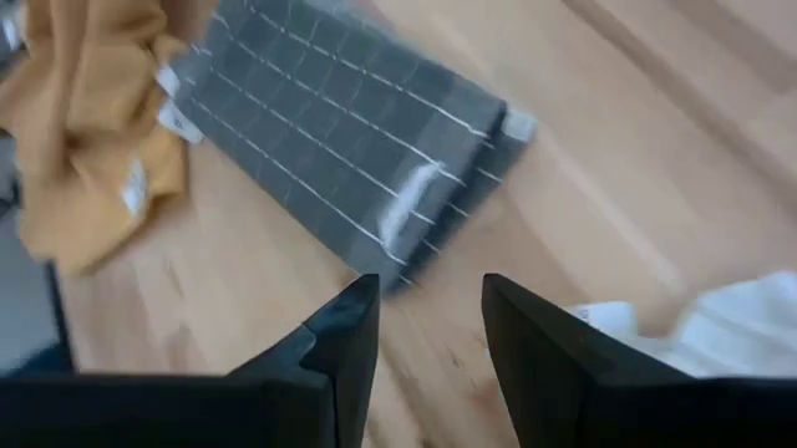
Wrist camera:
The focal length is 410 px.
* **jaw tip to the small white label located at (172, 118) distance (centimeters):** 36
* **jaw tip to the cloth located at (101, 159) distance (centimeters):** 43
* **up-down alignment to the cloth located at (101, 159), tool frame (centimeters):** down: 3
